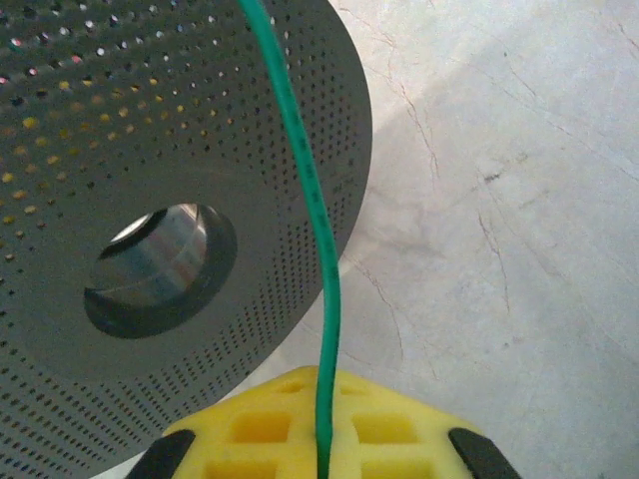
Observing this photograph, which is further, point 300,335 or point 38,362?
point 300,335

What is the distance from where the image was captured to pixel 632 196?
0.585 feet

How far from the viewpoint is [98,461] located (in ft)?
0.478

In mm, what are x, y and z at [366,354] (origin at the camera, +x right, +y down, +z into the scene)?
(26, 58, 199)

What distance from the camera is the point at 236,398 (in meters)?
0.075

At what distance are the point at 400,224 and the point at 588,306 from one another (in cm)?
9.4

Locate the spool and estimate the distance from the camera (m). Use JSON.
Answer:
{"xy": [150, 120], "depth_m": 0.094}

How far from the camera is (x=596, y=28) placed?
0.701 feet

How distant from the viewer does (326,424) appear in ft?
0.208

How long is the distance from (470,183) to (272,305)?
125mm

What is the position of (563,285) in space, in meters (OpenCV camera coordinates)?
(0.113, 0.020, 0.176)

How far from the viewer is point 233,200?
125 millimetres

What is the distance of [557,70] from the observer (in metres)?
0.214

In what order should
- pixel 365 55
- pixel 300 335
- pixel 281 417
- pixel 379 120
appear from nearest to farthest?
1. pixel 281 417
2. pixel 300 335
3. pixel 379 120
4. pixel 365 55

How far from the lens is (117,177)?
96mm

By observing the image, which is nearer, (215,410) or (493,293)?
(215,410)

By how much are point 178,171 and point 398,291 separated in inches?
5.30

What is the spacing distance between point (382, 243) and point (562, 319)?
0.091 metres
